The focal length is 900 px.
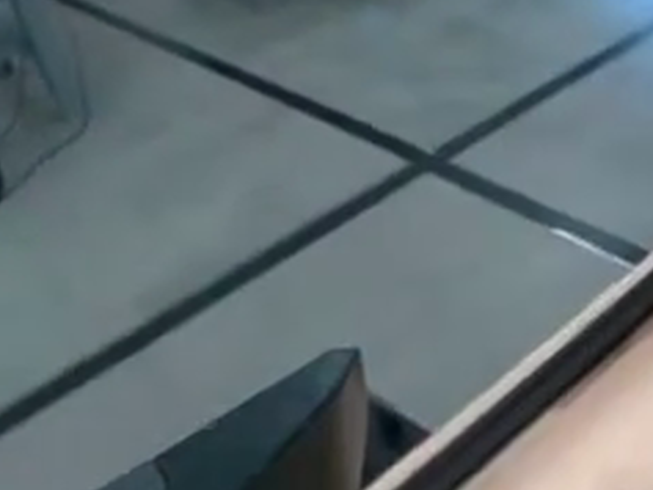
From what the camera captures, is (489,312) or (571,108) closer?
(489,312)

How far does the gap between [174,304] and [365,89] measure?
1.03 m

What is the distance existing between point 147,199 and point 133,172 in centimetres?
16.5

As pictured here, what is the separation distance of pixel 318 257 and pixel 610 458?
5.396ft

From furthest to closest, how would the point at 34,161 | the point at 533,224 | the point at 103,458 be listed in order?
the point at 34,161
the point at 533,224
the point at 103,458

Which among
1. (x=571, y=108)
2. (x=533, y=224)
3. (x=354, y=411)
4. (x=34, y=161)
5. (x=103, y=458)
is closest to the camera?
(x=354, y=411)

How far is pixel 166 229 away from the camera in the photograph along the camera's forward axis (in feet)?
7.89

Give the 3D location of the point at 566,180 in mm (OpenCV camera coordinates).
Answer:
(617, -167, 2228)

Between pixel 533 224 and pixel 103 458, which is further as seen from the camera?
pixel 533 224

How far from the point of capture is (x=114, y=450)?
1.82 meters

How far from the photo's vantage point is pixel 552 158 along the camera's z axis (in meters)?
2.32

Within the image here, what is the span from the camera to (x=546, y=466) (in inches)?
21.86

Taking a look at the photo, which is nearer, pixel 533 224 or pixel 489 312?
pixel 489 312

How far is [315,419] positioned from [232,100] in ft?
9.54

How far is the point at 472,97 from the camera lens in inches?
104.38

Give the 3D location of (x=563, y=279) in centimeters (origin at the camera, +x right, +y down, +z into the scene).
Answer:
(52.7, 7.7, 192.9)

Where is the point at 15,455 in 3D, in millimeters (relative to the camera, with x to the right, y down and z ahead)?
(-590, 409, 1878)

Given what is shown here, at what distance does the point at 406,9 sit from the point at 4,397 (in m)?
1.97

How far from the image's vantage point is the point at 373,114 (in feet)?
8.81

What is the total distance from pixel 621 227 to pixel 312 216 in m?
0.78

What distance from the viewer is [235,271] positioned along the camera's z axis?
2.20 metres

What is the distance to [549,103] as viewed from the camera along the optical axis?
2.55m

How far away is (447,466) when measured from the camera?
563 mm
